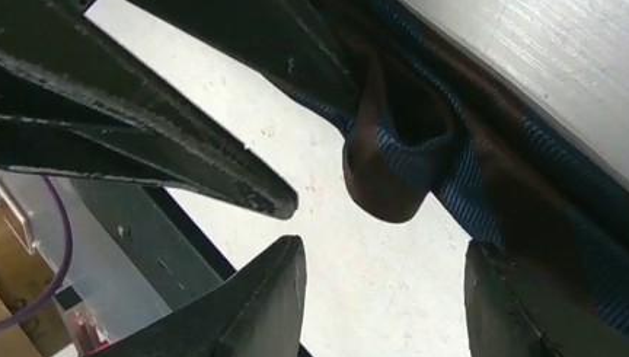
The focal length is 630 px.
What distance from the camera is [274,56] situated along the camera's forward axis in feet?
0.528

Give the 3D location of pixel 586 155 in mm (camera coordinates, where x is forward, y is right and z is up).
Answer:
(132, 60, 5)

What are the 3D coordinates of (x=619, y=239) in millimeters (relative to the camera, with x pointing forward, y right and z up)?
(132, 67, -14)

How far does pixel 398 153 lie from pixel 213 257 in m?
0.249

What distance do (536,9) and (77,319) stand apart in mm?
901

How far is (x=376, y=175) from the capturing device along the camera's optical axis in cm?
15.7

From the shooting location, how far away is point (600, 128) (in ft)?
0.414

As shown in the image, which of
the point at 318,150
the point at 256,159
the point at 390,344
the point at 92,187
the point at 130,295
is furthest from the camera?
the point at 130,295

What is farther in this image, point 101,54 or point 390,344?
point 390,344

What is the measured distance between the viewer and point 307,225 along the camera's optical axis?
25.7 cm

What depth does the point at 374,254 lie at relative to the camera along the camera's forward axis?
22.7 cm

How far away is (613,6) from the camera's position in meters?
0.111

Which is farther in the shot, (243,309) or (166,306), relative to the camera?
(166,306)

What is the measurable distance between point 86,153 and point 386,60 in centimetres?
7.6

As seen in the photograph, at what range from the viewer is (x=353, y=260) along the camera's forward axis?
0.795ft

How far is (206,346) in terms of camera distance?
0.282ft

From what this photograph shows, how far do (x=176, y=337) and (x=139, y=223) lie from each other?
0.379 m

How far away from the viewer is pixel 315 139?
0.718 feet

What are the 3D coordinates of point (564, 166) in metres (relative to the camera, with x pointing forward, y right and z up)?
(0.135, 0.056, 0.003)

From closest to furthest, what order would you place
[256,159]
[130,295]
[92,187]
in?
1. [256,159]
2. [92,187]
3. [130,295]

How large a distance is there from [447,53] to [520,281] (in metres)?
0.061

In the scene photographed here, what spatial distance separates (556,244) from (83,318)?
0.871 metres

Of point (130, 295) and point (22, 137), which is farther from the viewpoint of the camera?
point (130, 295)
